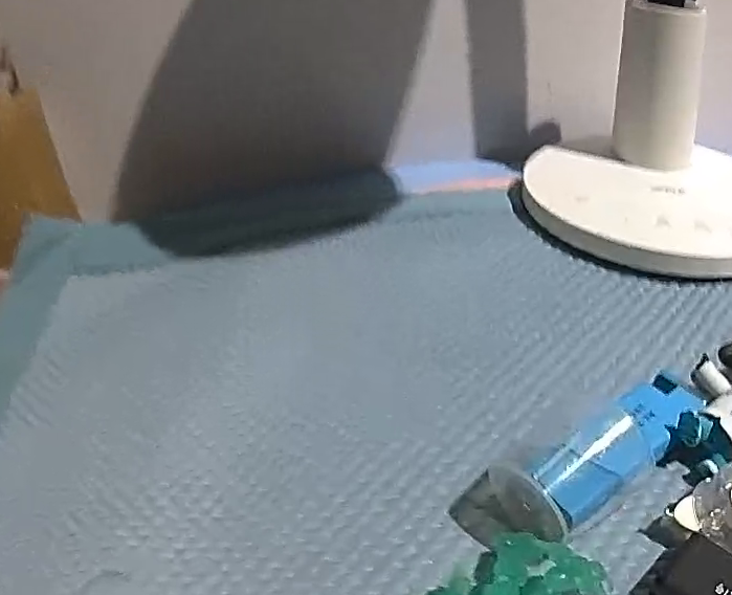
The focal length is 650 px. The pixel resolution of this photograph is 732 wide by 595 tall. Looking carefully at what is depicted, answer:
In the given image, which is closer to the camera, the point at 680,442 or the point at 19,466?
the point at 680,442

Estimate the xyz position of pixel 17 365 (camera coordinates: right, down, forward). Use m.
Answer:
(-0.175, 0.022, 0.287)

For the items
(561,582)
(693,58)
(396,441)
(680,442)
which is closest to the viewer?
(561,582)

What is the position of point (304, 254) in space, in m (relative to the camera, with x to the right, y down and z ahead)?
(-0.031, -0.022, 0.319)

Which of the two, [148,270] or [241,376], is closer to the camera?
[241,376]

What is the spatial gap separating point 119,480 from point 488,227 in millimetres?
209

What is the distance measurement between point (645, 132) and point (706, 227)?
7.8 centimetres

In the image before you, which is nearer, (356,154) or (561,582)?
(561,582)

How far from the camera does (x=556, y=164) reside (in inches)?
13.78

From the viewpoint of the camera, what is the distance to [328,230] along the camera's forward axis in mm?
335

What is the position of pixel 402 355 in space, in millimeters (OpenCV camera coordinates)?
(14, 23, 250)

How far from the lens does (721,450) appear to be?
0.581 feet

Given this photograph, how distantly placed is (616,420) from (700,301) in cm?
10.8

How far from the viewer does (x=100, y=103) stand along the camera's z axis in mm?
379

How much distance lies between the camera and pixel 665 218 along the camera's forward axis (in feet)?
0.956

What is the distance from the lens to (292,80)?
1.267 ft

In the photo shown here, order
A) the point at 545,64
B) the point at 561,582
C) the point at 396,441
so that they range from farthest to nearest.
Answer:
the point at 545,64 > the point at 396,441 > the point at 561,582

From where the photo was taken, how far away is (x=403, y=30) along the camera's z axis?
371mm

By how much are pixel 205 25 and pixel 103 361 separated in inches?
8.32

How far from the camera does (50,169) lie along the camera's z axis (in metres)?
0.359

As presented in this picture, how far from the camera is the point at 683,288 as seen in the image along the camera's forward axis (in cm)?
26.8

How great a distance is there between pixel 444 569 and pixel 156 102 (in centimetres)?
33.6

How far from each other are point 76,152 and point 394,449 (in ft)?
1.030
